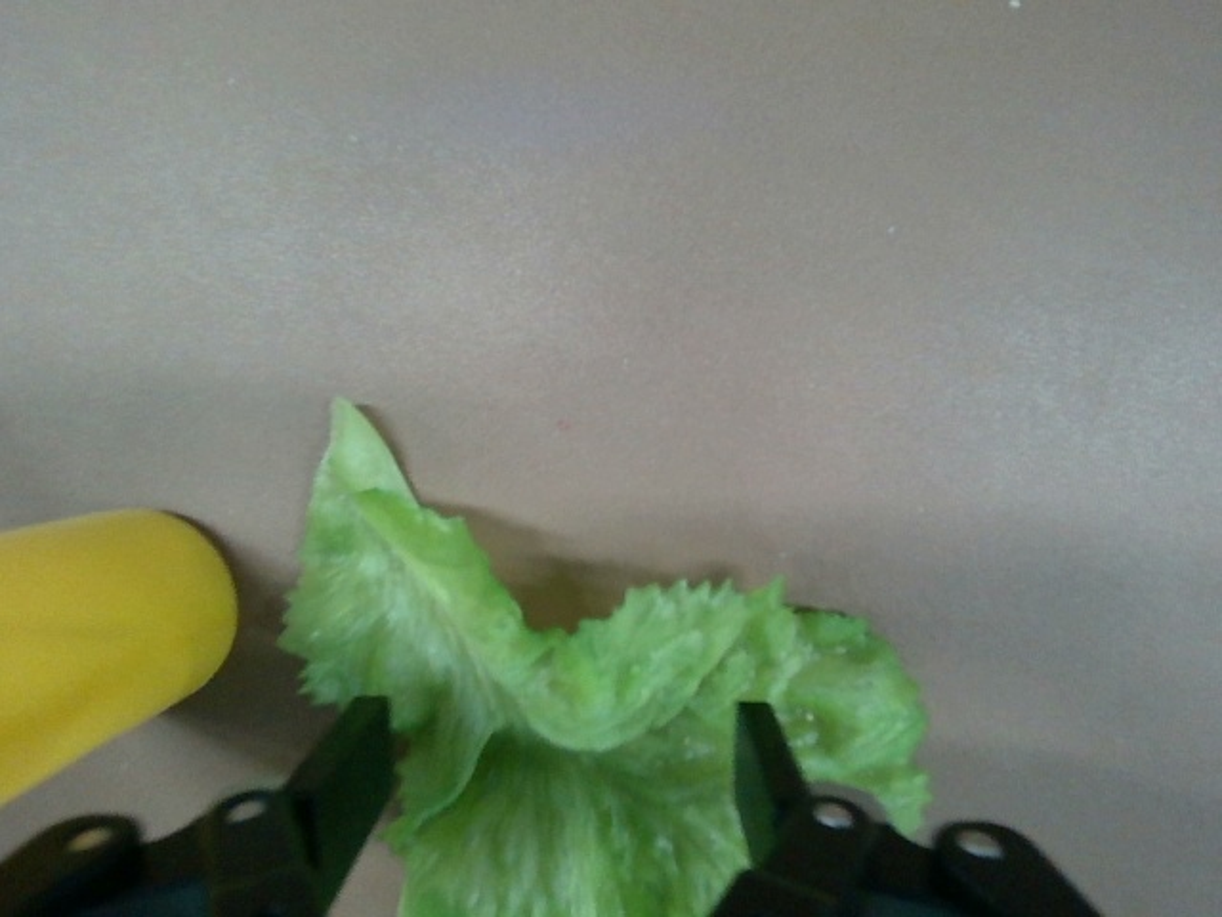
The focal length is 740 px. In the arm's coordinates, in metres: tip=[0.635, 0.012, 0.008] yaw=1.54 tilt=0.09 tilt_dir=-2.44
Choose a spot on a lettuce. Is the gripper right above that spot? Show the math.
Lettuce: pixel (566, 768)
Spot straight below the gripper: (567, 730)
Error right in the image ≈ 0.001 m
Error up in the image ≈ -0.004 m
Image right, in the arm's axes = (cos(yaw), sin(yaw)) = (cos(1.54), sin(1.54)) = (0.031, 1.000)
Image up, in the arm's axes = (-sin(yaw), cos(yaw)) = (-1.000, 0.031)
Move = error right × image right + error up × image up = 0.001 × (0.031, 1.000) + (-0.004) × (-1.000, 0.031) = (0.004, 0.001) m
New position = tip + move = (0.635, 0.012) + (0.004, 0.001) = (0.639, 0.013) m
Length of the move = √(0.004² + 0.001²) = 0.004 m
Lined up (within 0.02 m)? 0.004 < 0.02, so yes
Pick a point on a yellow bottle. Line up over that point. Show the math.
Yellow bottle: pixel (117, 600)
Spot straight below the gripper: (567, 730)
Error right in the image ≈ -0.084 m
Error up in the image ≈ 0.034 m
Image right, in the arm's axes = (cos(yaw), sin(yaw)) = (cos(1.54), sin(1.54)) = (0.031, 1.000)
Image up, in the arm's axes = (-sin(yaw), cos(yaw)) = (-1.000, 0.031)
Move = error right × image right + error up × image up = -0.084 × (0.031, 1.000) + 0.034 × (-1.000, 0.031) = (-0.037, -0.083) m
New position = tip + move = (0.635, 0.012) + (-0.037, -0.083) = (0.598, -0.071) m
Length of the move = √((-0.037)² + (-0.083)²) = 0.091 m
Lined up before moving (within 0.02 m)? 0.091 ≥ 0.02, so no
